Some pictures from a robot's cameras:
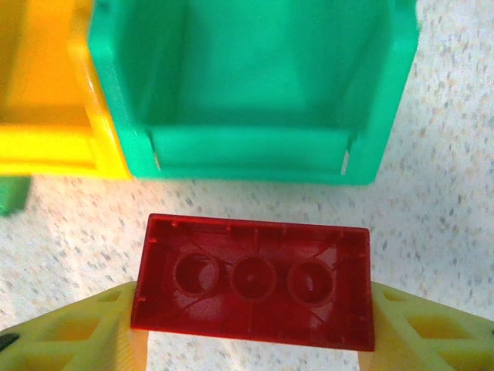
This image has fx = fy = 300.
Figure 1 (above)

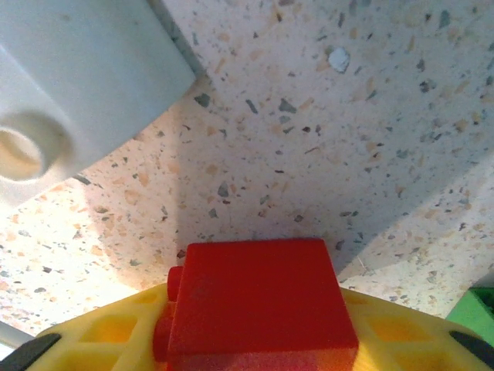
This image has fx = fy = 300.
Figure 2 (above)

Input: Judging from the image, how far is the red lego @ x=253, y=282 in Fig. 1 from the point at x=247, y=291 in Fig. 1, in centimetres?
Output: 0.3 cm.
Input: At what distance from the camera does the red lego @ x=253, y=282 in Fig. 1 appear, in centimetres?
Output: 8.6 cm.
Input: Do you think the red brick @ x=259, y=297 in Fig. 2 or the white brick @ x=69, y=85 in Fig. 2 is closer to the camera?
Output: The white brick.
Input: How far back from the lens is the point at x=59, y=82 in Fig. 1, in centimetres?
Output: 20.2 cm.
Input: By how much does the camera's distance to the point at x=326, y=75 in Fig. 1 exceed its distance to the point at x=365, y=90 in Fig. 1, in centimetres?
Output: 6.0 cm.
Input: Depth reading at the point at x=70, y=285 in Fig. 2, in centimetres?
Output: 9.2 cm.
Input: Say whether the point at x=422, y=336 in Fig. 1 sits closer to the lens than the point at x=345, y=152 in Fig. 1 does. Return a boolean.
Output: True
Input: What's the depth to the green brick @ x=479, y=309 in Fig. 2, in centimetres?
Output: 10.0 cm.
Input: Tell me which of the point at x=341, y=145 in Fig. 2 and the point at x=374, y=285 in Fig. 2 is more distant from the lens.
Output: The point at x=374, y=285 in Fig. 2.
